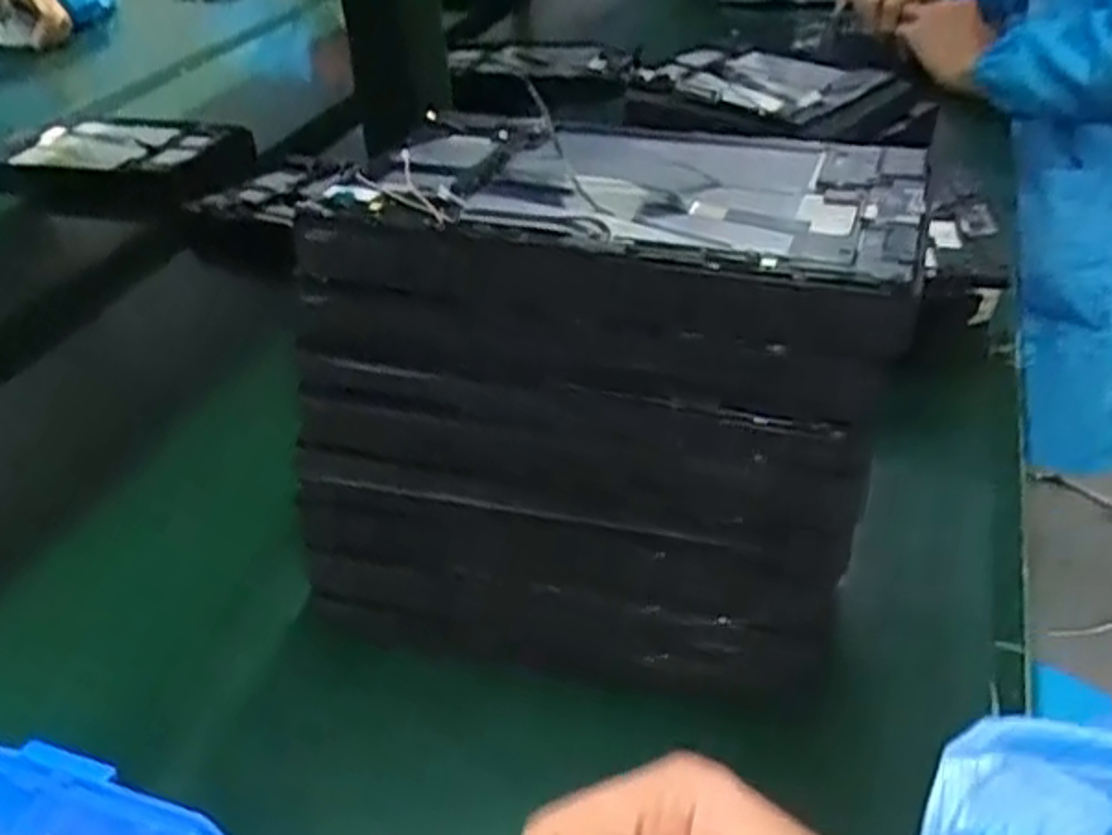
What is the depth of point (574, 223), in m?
0.443
